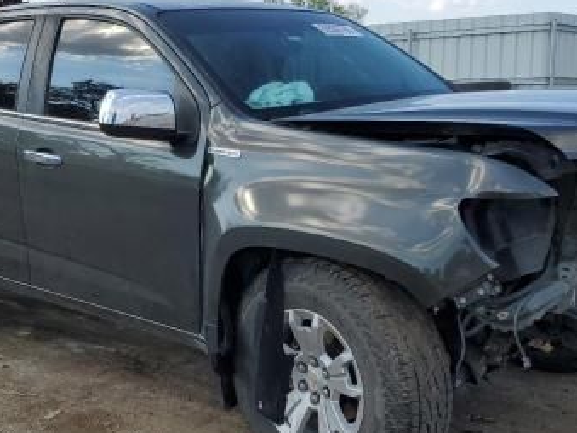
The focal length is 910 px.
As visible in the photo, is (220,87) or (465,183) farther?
(220,87)

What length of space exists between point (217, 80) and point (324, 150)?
2.28 feet

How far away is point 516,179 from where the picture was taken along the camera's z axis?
2878 millimetres

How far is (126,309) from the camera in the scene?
401 cm

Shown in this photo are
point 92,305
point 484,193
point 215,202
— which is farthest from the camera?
point 92,305

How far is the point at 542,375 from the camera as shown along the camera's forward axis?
16.1 ft

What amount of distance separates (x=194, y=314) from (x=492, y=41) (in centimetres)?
1907

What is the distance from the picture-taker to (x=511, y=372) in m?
4.95

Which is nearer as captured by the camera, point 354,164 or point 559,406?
point 354,164

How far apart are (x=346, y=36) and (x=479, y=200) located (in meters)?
1.88

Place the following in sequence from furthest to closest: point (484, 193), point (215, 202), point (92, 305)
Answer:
point (92, 305), point (215, 202), point (484, 193)

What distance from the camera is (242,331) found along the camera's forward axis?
11.6 ft

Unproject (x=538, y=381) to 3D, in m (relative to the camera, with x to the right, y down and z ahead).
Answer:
(1.30, 0.86, 4.82)

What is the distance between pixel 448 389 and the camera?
311 cm

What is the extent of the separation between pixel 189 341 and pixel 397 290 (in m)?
1.04

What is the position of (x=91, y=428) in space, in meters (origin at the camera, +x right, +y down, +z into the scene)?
(-0.90, 0.97, 4.10)

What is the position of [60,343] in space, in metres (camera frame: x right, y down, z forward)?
(-1.36, 0.76, 5.35)

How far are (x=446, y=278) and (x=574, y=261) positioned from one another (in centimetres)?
70

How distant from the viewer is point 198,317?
3.73m

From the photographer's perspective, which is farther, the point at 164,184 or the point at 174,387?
the point at 174,387

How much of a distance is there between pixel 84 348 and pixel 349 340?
2.52 m

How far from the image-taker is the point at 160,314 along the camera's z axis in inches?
153

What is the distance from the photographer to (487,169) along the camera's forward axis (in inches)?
114
